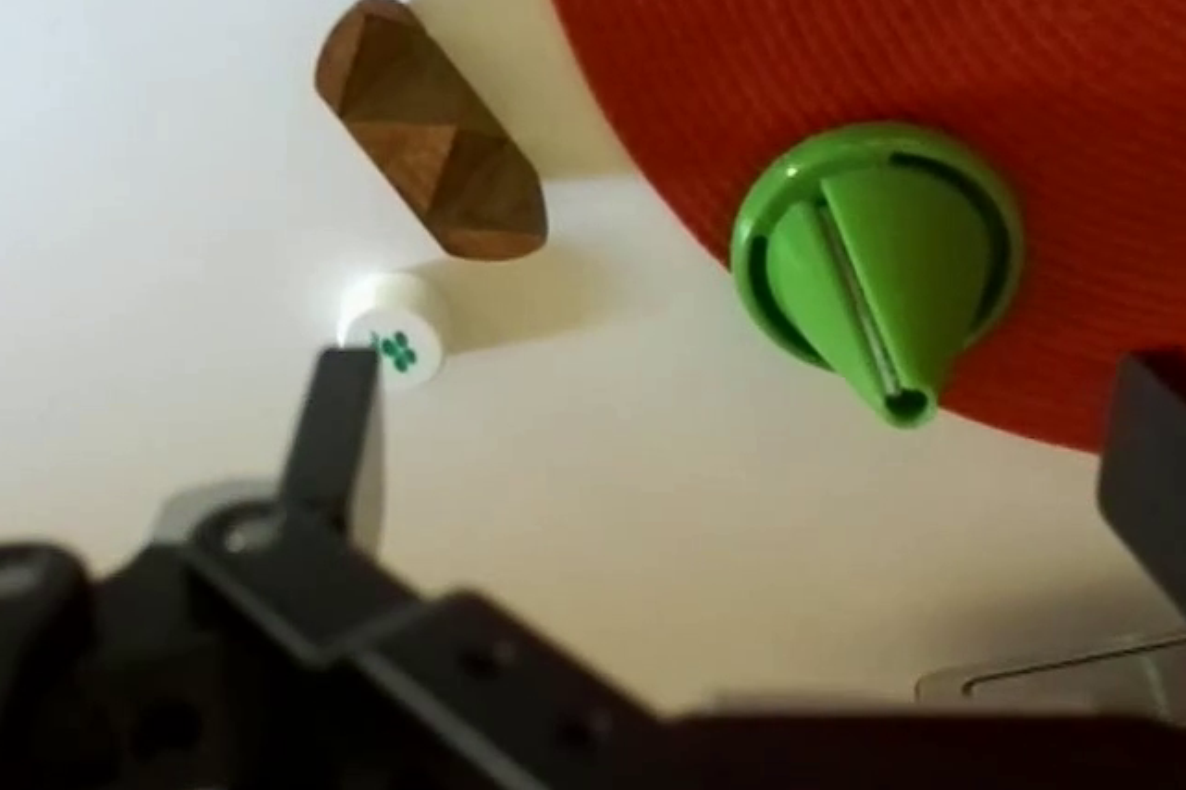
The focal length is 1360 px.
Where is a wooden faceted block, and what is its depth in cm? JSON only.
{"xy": [391, 84], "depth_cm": 32.6}
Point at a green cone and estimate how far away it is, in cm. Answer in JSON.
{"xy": [876, 232], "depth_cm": 30.6}
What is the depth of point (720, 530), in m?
0.40
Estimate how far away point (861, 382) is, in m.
0.29
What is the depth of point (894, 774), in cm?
9.0
